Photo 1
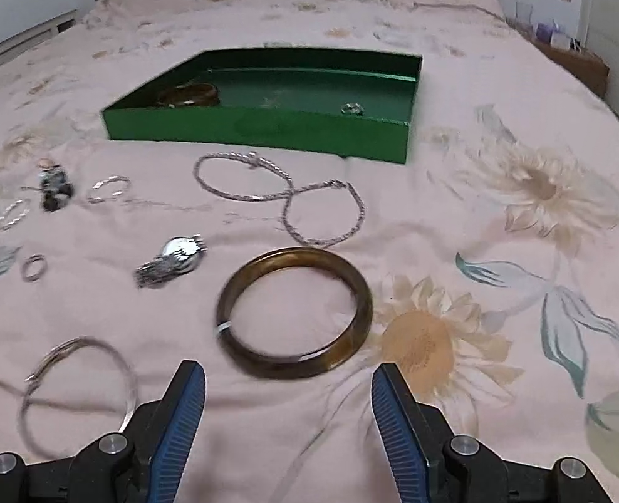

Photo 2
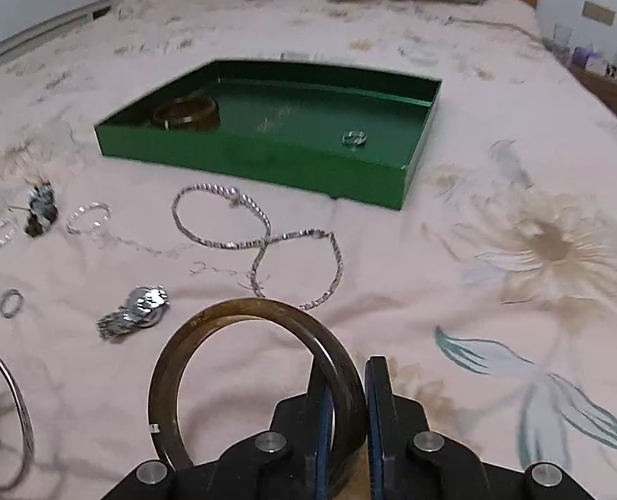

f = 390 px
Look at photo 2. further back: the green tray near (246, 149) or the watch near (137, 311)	the green tray
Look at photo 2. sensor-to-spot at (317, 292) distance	0.207 meters
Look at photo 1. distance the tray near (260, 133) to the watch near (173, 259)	0.139 meters
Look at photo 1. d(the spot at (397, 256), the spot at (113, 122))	0.310 meters
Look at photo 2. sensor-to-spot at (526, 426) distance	0.137 meters
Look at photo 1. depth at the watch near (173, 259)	0.221 meters
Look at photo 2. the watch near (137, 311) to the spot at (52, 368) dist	0.063 meters
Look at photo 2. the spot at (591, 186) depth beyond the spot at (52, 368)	0.106 meters
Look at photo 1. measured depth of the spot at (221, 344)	0.177 meters
